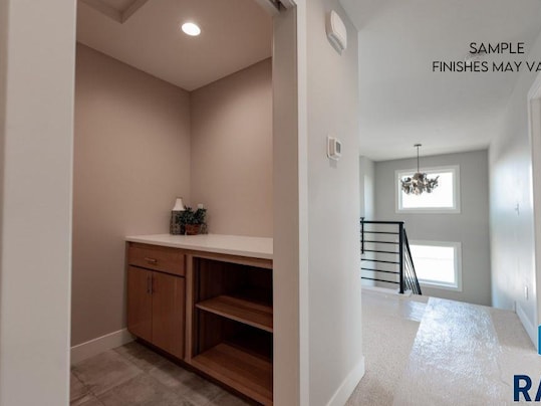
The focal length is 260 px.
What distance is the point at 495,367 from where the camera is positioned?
5.82 ft

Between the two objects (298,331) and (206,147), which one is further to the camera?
(206,147)

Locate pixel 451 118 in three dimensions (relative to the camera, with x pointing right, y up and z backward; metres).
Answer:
(2.59, 1.21, -3.63)

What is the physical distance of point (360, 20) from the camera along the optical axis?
176 centimetres

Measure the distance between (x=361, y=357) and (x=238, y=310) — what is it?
0.93 metres

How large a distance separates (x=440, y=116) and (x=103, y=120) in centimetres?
401

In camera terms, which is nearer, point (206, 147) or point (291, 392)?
point (291, 392)

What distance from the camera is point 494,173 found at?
4.26 meters

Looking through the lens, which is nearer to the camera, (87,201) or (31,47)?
(31,47)

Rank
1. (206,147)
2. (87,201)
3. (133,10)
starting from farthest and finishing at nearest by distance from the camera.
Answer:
1. (206,147)
2. (87,201)
3. (133,10)

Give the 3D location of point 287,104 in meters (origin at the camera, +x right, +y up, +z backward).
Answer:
(0.08, 0.45, -1.18)

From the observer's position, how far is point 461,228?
580 cm

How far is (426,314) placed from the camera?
2.76 m

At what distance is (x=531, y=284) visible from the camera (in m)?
2.13

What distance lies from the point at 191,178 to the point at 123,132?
0.71 metres

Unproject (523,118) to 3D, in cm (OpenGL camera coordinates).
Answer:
(234, 78, -231)

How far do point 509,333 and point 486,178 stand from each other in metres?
4.37

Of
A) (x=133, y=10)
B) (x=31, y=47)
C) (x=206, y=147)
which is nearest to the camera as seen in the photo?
(x=31, y=47)

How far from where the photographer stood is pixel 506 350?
1.99 m

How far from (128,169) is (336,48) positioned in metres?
1.88

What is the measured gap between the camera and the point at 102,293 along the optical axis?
2114mm

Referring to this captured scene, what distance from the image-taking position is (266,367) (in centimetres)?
164

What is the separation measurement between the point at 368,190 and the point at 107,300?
19.4 feet
